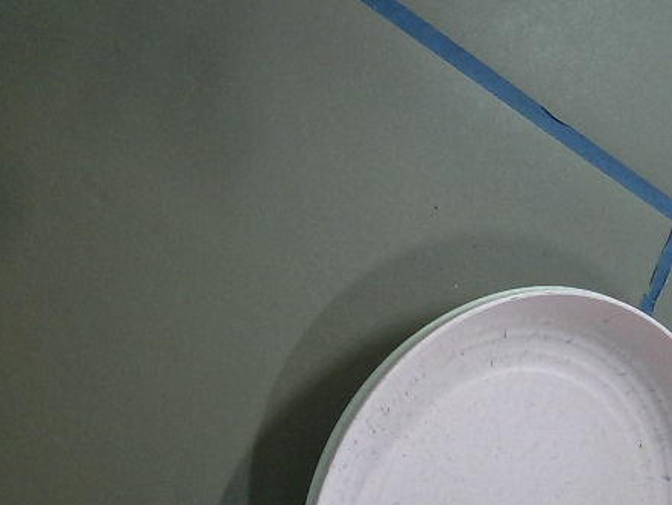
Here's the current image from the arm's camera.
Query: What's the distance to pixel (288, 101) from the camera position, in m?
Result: Somewhere near 0.307 meters.
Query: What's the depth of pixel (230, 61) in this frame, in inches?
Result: 11.8 inches from the camera.
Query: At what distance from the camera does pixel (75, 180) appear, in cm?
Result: About 28.0 centimeters.
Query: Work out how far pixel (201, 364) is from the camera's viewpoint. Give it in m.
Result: It's roughly 0.296 meters from the lens.
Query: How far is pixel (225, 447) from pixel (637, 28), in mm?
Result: Estimated: 294 millimeters.
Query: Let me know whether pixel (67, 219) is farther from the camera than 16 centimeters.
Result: yes
